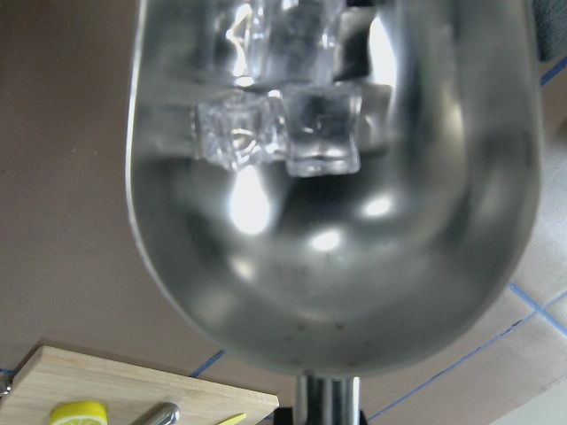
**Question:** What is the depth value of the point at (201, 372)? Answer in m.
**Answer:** Around 0.505 m

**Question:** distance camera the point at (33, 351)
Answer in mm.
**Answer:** Around 404 mm

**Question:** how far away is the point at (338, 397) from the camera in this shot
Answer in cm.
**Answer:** Around 11.6 cm

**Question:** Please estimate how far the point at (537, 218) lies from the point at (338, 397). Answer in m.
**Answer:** Around 0.454 m

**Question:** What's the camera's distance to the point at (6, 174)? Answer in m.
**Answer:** Around 0.282 m

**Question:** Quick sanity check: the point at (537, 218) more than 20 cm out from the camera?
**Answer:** Yes

